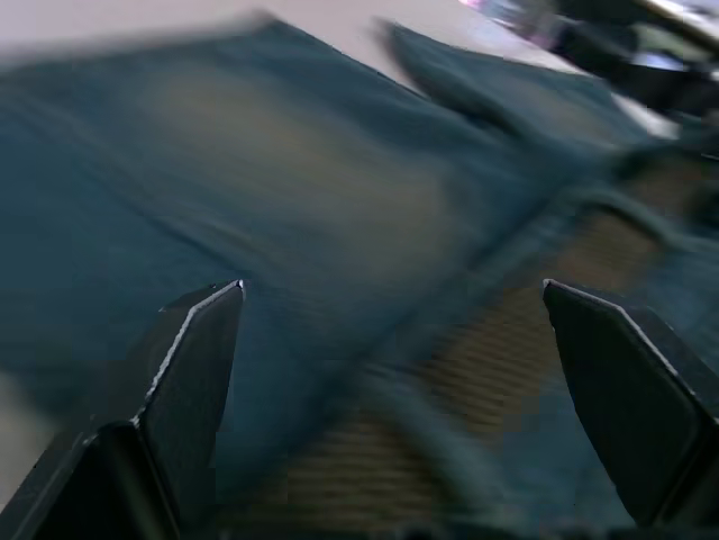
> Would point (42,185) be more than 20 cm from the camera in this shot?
no
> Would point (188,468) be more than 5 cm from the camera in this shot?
yes
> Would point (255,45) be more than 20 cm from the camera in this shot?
yes
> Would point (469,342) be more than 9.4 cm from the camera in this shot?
yes
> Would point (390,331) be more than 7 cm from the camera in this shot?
yes
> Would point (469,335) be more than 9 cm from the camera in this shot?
yes
